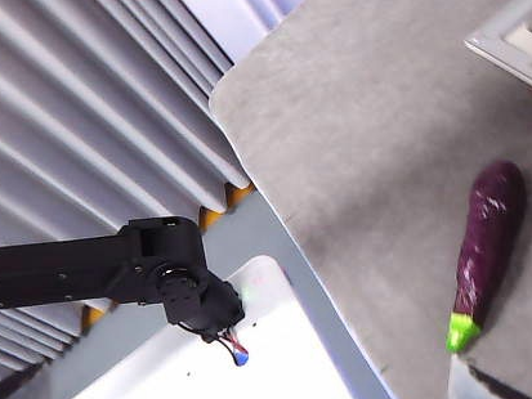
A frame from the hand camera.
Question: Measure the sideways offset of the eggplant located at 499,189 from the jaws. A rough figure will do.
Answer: Probably 200 mm to the right.

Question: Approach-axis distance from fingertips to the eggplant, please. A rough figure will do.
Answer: Looks like 358 mm.

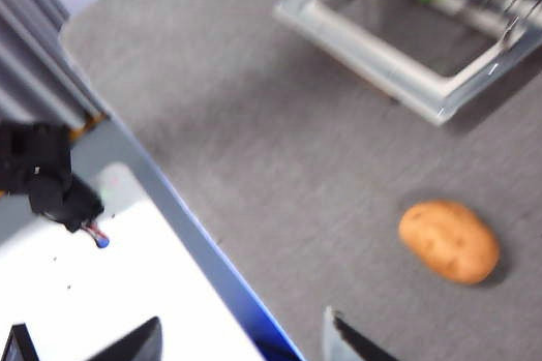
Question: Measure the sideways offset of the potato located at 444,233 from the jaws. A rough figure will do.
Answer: Probably 175 mm to the right.

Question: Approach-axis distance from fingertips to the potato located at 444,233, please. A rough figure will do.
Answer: Looks like 271 mm.

